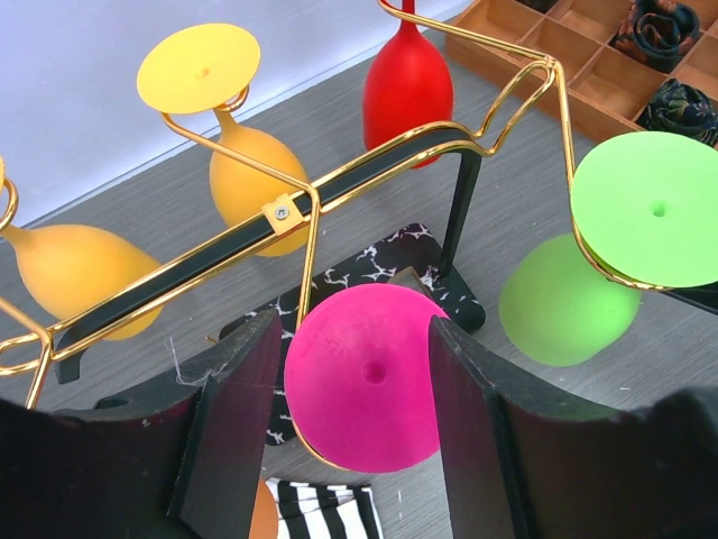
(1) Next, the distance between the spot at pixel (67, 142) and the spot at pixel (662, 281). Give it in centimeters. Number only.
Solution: 60.8
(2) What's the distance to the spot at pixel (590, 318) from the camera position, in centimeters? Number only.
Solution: 25.3
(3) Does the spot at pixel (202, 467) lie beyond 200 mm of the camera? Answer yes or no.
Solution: no
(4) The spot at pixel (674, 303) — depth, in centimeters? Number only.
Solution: 46.2
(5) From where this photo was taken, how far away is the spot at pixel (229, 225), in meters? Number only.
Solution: 0.358
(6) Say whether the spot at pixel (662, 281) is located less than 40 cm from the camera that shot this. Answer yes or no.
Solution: yes
